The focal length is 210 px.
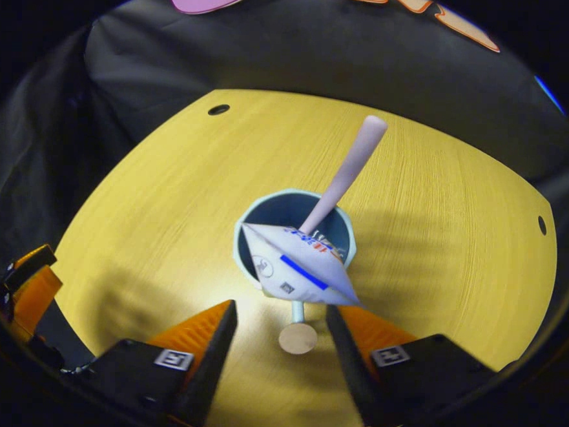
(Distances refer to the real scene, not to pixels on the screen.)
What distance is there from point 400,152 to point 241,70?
0.358 m

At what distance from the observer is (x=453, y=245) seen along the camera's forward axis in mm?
167

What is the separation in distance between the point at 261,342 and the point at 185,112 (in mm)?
472

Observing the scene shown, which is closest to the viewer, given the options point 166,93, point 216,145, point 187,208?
point 187,208

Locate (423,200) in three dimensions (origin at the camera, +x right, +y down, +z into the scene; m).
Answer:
(0.161, -0.018, 0.201)

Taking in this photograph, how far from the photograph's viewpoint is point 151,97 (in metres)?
0.340

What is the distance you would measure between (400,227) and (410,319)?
0.344 feet

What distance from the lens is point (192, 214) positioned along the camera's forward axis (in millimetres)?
216

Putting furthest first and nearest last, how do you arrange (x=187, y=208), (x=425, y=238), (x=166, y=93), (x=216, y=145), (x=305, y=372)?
(x=166, y=93)
(x=216, y=145)
(x=187, y=208)
(x=425, y=238)
(x=305, y=372)

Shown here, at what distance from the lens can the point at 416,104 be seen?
0.283 m

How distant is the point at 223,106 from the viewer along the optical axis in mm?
349

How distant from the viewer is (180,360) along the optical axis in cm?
5.5

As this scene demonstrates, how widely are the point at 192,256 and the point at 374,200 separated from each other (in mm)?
201

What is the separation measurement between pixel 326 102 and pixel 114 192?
0.416 m

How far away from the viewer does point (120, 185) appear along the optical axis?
0.858 ft

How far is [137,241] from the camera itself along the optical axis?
20.3 cm

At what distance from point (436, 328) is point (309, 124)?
1.119 ft

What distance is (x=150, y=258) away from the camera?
0.627 ft

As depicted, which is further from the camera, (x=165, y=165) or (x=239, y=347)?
(x=165, y=165)

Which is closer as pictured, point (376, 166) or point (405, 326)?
point (405, 326)

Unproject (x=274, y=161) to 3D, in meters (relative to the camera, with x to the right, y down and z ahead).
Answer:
(-0.012, -0.074, 0.249)

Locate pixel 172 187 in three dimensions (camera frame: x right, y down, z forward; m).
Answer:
(-0.148, -0.039, 0.242)

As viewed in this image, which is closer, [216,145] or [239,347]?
[239,347]
